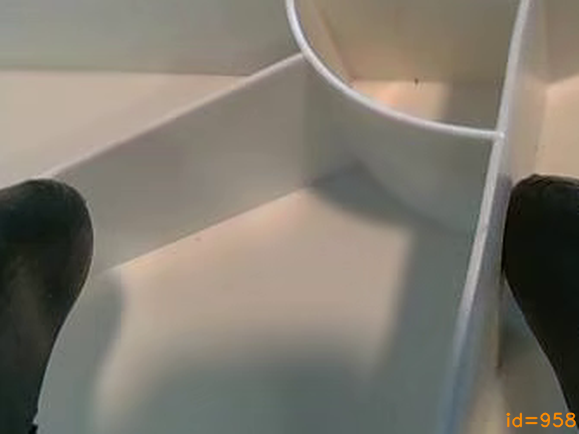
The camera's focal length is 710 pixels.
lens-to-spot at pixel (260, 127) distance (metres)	0.129
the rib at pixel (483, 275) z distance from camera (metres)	0.093
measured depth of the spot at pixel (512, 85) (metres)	0.106
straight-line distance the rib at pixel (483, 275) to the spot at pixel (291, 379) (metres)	0.044
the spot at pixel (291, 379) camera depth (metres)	0.123
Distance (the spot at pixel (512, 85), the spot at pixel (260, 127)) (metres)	0.045
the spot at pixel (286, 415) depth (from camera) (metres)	0.112
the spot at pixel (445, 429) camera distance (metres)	0.089
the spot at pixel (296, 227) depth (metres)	0.135
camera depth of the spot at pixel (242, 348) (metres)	0.129
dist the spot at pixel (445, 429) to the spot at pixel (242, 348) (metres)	0.049
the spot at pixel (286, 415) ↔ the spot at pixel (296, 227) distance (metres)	0.037
